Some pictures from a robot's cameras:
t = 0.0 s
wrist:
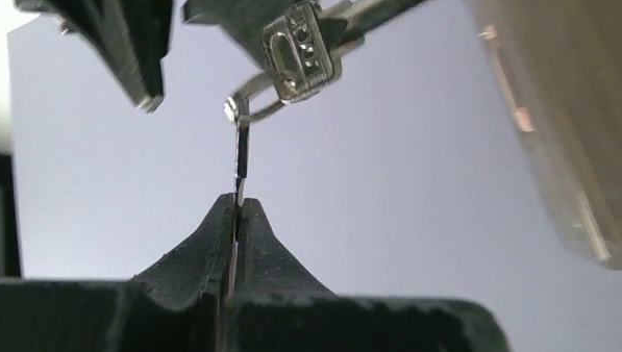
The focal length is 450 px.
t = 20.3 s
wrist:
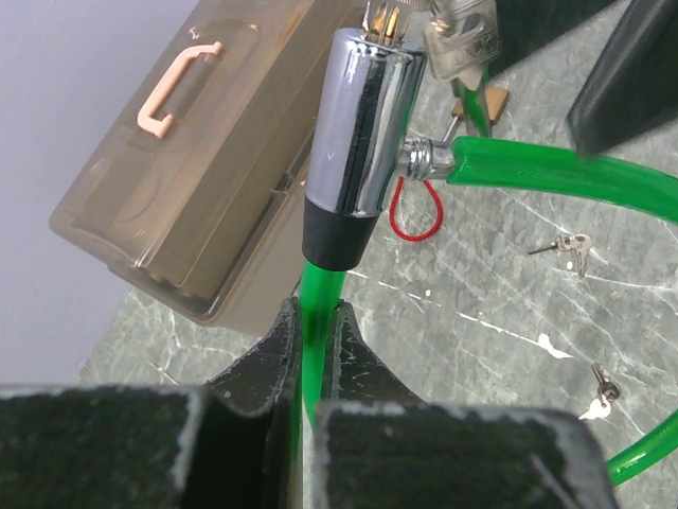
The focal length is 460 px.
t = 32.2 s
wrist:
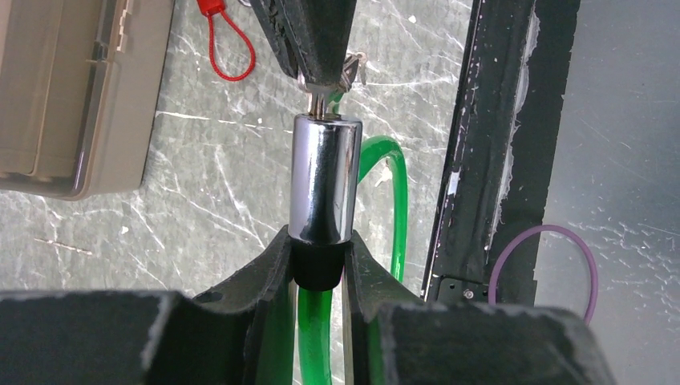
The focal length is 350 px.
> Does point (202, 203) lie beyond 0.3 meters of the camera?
Yes.
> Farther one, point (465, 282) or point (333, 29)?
Point (465, 282).
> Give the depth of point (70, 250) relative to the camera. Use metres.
0.520 meters.
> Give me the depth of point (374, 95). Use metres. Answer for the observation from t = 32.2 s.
0.458 meters.
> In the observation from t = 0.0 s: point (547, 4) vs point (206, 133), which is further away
Point (206, 133).
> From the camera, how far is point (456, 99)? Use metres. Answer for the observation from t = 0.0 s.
0.706 meters.
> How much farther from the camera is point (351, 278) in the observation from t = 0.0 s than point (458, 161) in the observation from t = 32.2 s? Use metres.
0.306 meters.
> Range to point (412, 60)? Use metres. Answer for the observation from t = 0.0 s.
0.730 meters.
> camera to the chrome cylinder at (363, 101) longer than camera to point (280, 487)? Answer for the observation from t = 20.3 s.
Yes.
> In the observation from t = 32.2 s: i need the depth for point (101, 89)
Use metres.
0.396 meters.
